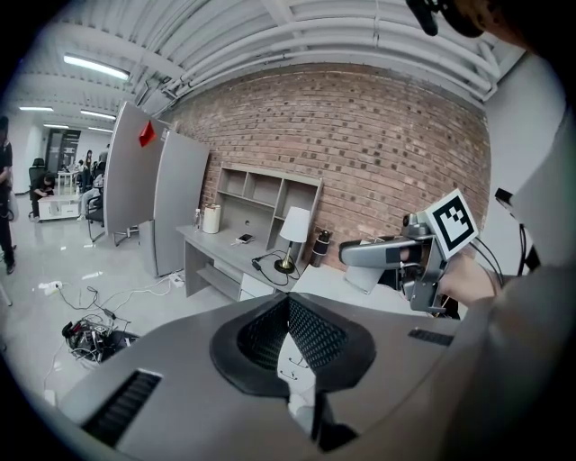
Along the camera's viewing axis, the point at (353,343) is 1.7 inches out.
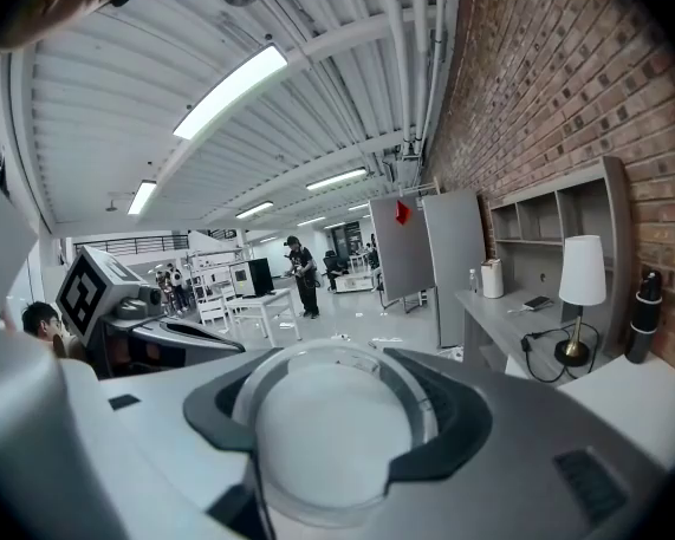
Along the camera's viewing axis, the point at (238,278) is 83.5 inches out.
